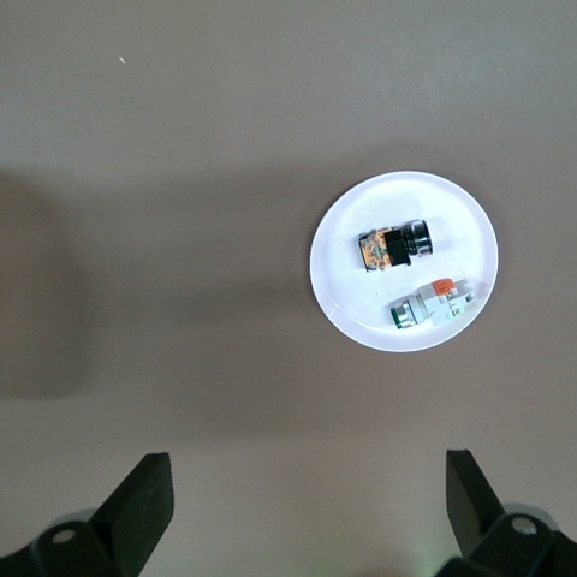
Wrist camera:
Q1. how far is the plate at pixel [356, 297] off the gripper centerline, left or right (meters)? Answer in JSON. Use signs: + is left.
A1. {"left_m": -0.032}

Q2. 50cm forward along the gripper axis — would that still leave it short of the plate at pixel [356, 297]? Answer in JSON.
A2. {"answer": false}

